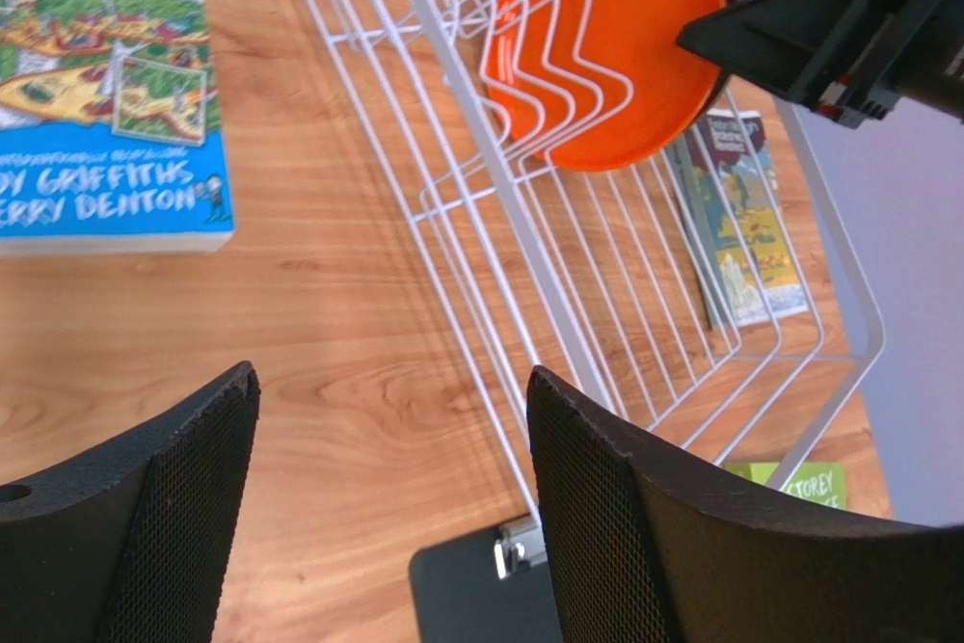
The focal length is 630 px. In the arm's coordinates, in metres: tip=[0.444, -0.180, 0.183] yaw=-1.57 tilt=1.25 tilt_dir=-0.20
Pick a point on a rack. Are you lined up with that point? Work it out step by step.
Rack: pixel (639, 335)
Spot straight below the gripper: (198, 439)
Error right in the image ≈ 0.324 m
Error up in the image ≈ 0.097 m
Image right, in the arm's axes = (cos(yaw), sin(yaw)) = (cos(-1.57), sin(-1.57)) = (0.001, -1.000)
Image up, in the arm's axes = (-sin(yaw), cos(yaw)) = (1.000, 0.001)
Move = error right × image right + error up × image up = 0.324 × (0.001, -1.000) + 0.097 × (1.000, 0.001) = (0.097, -0.324) m
Goal = tip + move = (0.444, -0.180) + (0.097, -0.324) = (0.541, -0.504) m
Length of the move = √(0.097² + (-0.324)²) = 0.338 m
Lined up (within 0.02 m)? 0.338 ≥ 0.02, so no
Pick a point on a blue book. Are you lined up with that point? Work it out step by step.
Blue book: pixel (48, 111)
Spot straight below the gripper: (198, 439)
Error right in the image ≈ -0.085 m
Error up in the image ≈ 0.127 m
Image right, in the arm's axes = (cos(yaw), sin(yaw)) = (cos(-1.57), sin(-1.57)) = (0.001, -1.000)
Image up, in the arm's axes = (-sin(yaw), cos(yaw)) = (1.000, 0.001)
Move = error right × image right + error up × image up = -0.085 × (0.001, -1.000) + 0.127 × (1.000, 0.001) = (0.127, 0.085) m
Goal = tip + move = (0.444, -0.180) + (0.127, 0.085) = (0.571, -0.095) m
Length of the move = √(0.127² + 0.085²) = 0.153 m
Lined up (within 0.02 m)? 0.153 ≥ 0.02, so no
